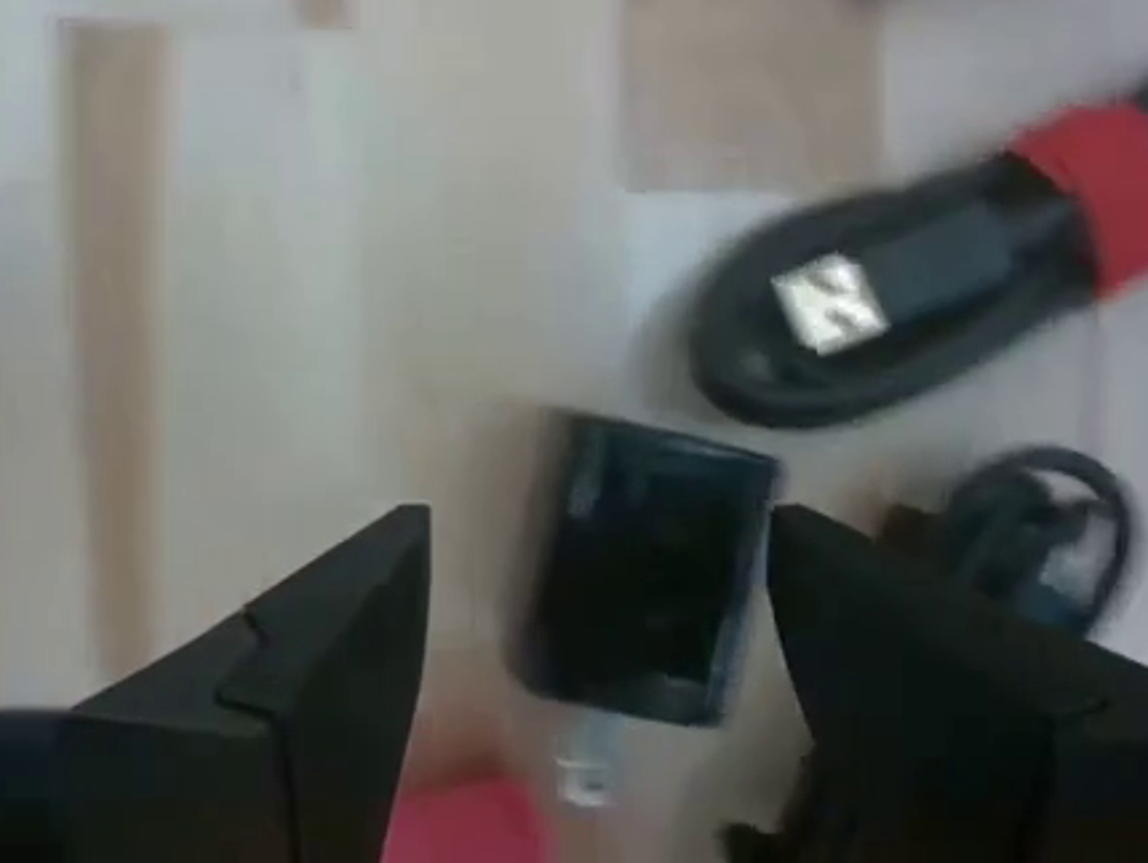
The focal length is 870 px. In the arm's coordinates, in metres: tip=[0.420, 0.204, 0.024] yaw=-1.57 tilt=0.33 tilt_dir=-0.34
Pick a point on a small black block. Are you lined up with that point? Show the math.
Small black block: pixel (644, 565)
Going straight down, the gripper lands at: (571, 498)
Error right in the picture ≈ 0.012 m
Error up in the picture ≈ -0.010 m
Picture right, in the arm's axes = (cos(yaw), sin(yaw)) = (cos(-1.57), sin(-1.57)) = (0.001, -1.000)
Picture up, in the arm's axes = (-sin(yaw), cos(yaw)) = (1.000, 0.001)
Move = error right × picture right + error up × picture up = 0.012 × (0.001, -1.000) + (-0.010) × (1.000, 0.001) = (-0.010, -0.012) m
Goal = tip + move = (0.420, 0.204) + (-0.010, -0.012) = (0.410, 0.192) m
Length of the move = √((-0.010)² + (-0.012)²) = 0.016 m
Lined up (within 0.02 m)? 0.016 < 0.02, so yes
